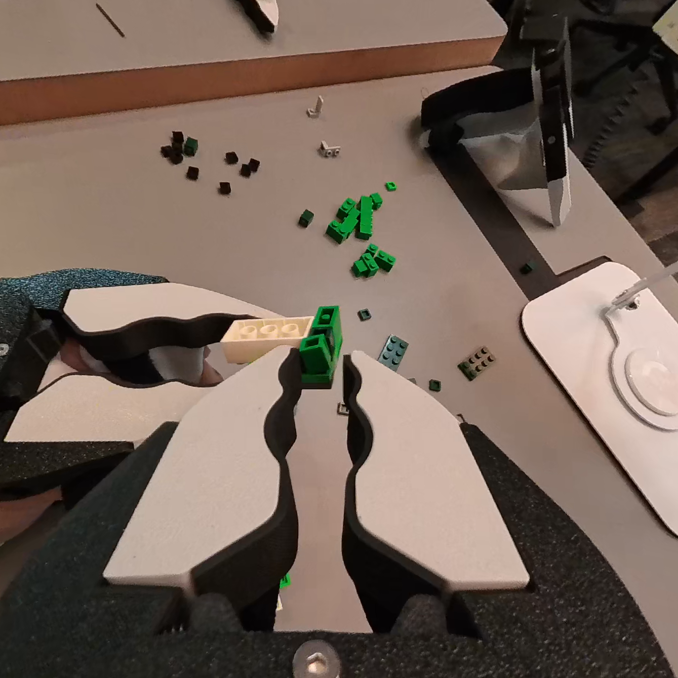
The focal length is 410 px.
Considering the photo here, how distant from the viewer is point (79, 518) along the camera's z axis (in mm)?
66

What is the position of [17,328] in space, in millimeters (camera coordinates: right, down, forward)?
(-119, -3, 146)

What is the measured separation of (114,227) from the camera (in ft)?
0.98

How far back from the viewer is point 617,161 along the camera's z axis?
6.094ft

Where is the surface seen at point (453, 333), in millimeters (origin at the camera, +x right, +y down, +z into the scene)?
(92, -1, 340)

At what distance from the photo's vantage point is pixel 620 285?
1.365 feet

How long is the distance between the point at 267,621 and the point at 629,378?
0.34 meters

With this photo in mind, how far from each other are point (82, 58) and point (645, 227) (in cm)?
194.7

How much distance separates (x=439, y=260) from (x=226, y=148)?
0.20 meters

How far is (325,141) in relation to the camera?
15.30 inches

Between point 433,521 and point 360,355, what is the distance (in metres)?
0.06

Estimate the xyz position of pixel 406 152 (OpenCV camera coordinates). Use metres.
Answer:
(0.064, -0.176, 0.424)

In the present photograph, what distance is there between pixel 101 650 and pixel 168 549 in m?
0.02

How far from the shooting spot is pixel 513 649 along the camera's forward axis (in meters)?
0.05

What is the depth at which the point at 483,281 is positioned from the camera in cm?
37.6

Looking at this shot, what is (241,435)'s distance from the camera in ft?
0.29

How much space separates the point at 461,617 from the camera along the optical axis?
0.06m

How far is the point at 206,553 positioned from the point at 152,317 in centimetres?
11.9
